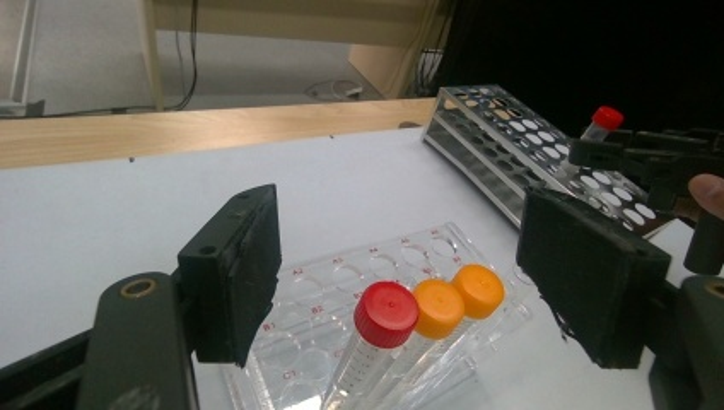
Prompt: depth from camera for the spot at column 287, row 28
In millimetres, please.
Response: The camera is 1514 millimetres from the spot at column 287, row 28.

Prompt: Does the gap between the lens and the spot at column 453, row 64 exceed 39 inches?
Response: yes

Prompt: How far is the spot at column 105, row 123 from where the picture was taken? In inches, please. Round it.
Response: It's roughly 15 inches from the lens.

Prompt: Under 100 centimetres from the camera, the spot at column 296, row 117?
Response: yes

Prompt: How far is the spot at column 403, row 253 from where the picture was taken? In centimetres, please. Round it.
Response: Somewhere near 23 centimetres.

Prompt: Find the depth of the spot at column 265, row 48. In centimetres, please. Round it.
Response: Close to 227 centimetres.

